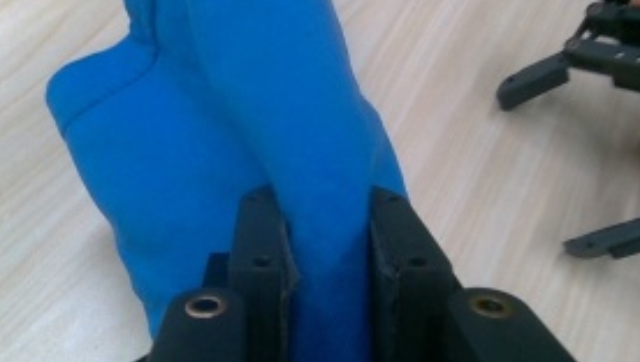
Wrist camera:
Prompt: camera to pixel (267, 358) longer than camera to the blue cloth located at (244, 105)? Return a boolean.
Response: false

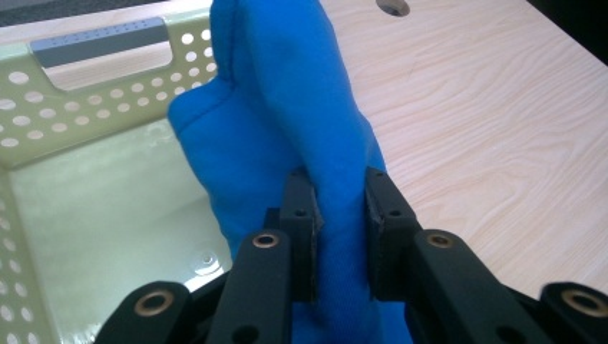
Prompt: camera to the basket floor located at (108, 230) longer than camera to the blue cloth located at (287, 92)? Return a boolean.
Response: true

